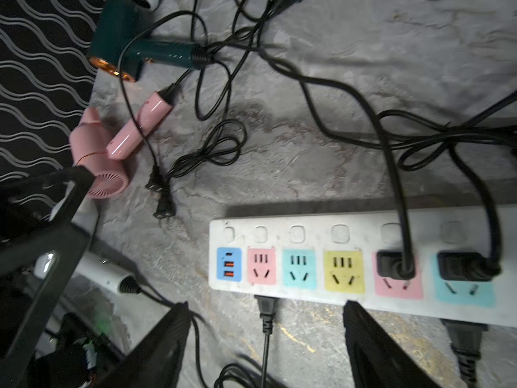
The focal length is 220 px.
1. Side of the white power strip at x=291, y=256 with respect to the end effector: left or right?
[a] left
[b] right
b
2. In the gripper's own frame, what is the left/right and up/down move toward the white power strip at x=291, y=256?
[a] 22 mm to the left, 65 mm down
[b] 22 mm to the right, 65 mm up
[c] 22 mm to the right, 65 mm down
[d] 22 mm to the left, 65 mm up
c
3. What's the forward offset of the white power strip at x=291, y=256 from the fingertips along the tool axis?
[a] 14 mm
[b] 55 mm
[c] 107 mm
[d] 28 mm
c
